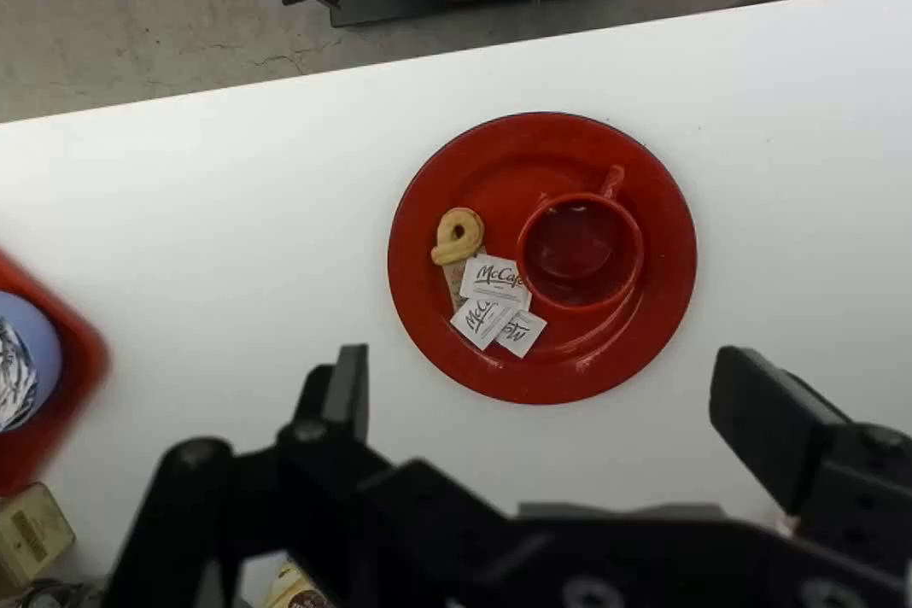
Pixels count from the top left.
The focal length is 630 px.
[request] Planning a pinch grasp: is the plate narrower than the 7 in finger gap?
[reply] no
[request] depth from camera for the red cup
[reply] 21.4 in
